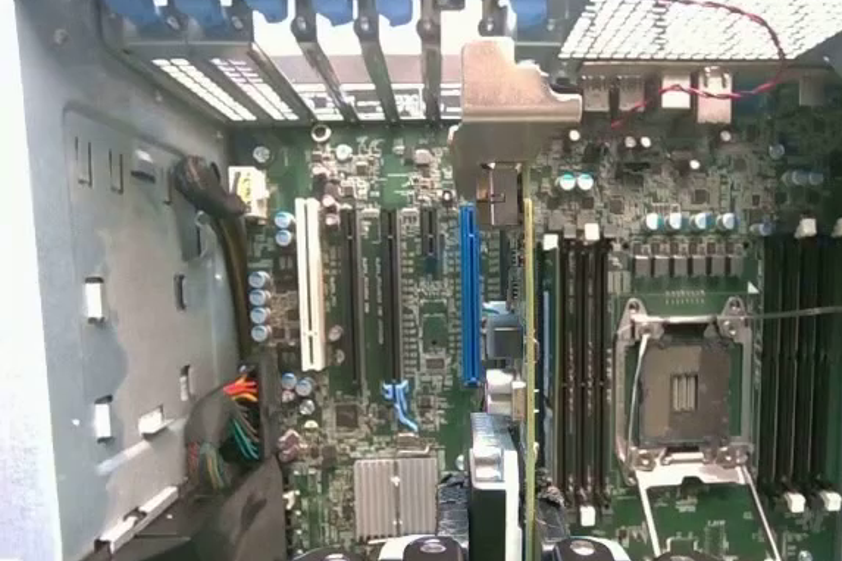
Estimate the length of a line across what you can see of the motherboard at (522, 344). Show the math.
Real size ~ 31.5 cm
Endpoints: (260, 348), (840, 340)
Size in the image = sqrt((840 - 260)**2 + (348 - 340)**2) = 580 px
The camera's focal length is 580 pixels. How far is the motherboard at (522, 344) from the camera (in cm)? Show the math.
Depth = focal length * real size / size in the image = 580 * 31.5 / 580 = 31.5 cm
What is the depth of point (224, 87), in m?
0.230
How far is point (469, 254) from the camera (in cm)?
29.7
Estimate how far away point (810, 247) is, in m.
0.308
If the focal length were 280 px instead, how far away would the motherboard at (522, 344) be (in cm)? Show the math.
Depth = focal length * real size / size in the image = 280 * 31.5 / 580 = 15.2 cm
